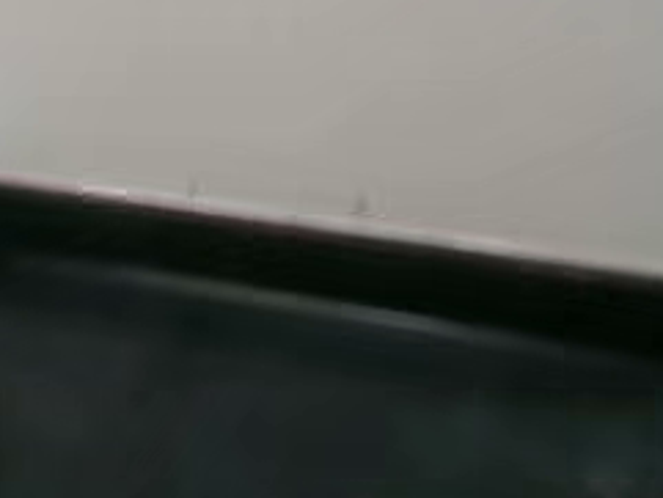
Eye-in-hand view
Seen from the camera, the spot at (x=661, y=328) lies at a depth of 51.5 cm.
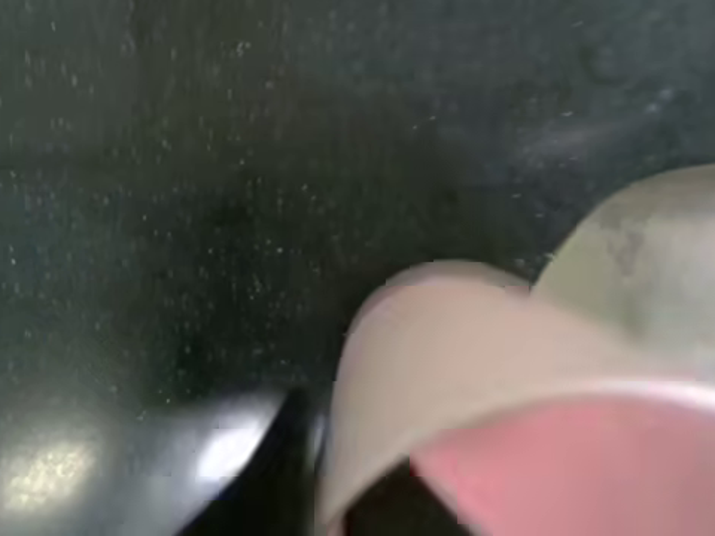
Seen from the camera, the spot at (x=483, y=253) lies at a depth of 15.7 cm.
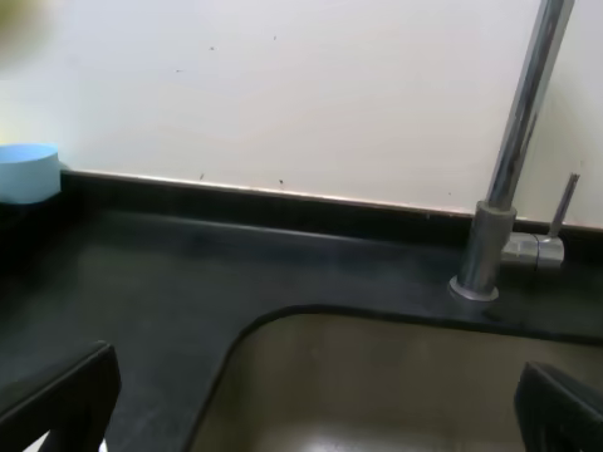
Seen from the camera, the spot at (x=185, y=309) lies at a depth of 37.0 cm.
